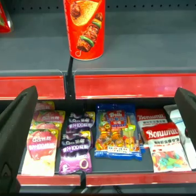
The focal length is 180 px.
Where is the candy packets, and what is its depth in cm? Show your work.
Position in the image: (119, 133)
Edges: (97, 130), (139, 132)
Size in the image = sqrt((139 - 97)^2 + (132 - 130)^2) = 42 px
Physical size ≈ 15.6 cm
Depth = focal length * physical size / size in the image = 180 * 15.6 / 42 = 66.9 cm
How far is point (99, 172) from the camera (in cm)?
58.7
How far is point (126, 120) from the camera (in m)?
0.689
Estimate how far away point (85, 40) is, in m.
0.297
